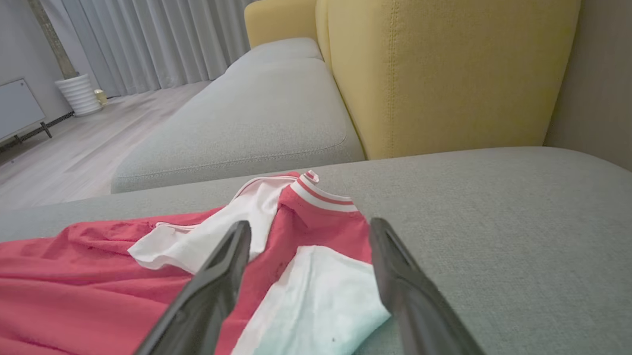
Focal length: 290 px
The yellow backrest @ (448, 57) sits forty-six centimetres from the camera.
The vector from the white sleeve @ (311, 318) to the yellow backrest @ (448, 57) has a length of forty-three centimetres.
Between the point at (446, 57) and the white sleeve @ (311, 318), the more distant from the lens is the point at (446, 57).
